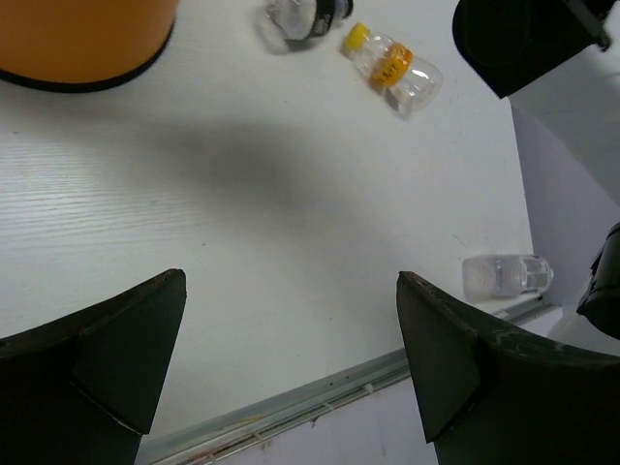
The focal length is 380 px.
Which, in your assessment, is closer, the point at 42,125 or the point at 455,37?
the point at 455,37

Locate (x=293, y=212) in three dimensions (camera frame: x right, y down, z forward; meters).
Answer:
(-0.012, -0.028, 0.459)

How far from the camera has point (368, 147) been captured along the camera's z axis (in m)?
0.532

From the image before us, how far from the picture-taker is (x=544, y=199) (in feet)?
2.496

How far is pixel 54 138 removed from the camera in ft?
1.105

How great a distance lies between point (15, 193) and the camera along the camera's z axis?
31.8cm

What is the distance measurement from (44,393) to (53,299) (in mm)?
305

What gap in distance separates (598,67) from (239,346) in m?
0.372

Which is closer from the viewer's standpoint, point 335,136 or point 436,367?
point 436,367

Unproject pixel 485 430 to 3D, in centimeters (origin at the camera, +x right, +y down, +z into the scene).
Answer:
(3.7, 3.9, 7.5)

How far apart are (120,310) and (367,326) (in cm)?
43.8

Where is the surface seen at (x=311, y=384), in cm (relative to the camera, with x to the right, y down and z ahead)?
(1.1, 17.7, 45.3)

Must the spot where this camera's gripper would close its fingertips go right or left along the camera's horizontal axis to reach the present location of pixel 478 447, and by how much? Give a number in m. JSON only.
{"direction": "right", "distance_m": 0.043}

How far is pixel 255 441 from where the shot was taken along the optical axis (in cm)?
40.6

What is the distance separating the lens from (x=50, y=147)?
0.334 m

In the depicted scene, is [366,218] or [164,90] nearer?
[164,90]

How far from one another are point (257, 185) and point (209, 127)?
0.267ft

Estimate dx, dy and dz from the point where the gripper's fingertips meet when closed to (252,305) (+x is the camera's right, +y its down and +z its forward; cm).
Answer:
(-5.0, 6.0, 27.3)

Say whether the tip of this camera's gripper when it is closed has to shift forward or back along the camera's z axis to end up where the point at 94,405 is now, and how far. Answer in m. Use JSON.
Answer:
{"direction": "back", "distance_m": 0.061}

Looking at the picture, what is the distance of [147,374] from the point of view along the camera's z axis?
0.116m

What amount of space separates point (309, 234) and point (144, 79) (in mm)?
245

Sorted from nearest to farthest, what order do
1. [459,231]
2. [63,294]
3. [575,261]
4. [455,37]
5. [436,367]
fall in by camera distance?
[436,367], [455,37], [63,294], [459,231], [575,261]

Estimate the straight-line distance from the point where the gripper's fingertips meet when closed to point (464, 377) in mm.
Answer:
78

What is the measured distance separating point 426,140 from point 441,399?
1.830 ft

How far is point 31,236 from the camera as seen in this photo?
1.054ft

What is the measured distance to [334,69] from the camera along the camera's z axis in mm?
513

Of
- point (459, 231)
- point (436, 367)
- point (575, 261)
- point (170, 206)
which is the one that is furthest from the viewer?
point (575, 261)
